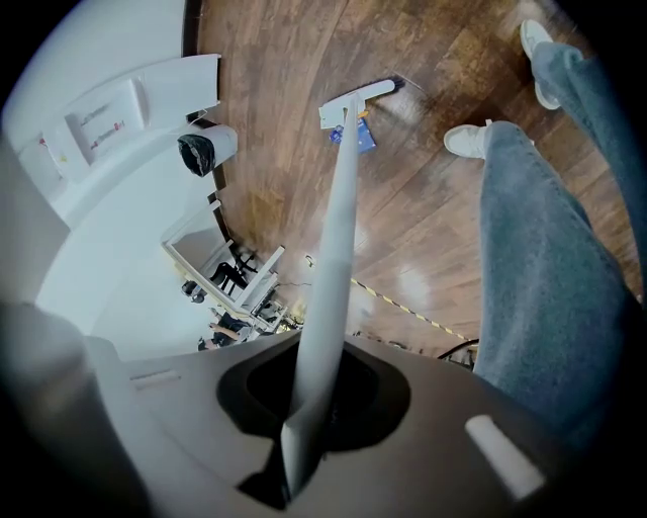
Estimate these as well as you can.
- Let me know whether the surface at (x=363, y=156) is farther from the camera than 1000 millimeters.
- no
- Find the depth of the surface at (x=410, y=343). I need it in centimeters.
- 179.1 centimeters
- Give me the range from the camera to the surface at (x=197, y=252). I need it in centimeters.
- 167.5 centimeters
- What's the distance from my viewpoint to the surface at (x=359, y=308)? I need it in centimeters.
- 167.1 centimeters
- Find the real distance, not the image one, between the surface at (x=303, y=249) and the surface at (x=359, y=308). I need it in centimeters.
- 95.8 centimeters
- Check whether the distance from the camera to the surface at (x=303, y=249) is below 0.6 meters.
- no
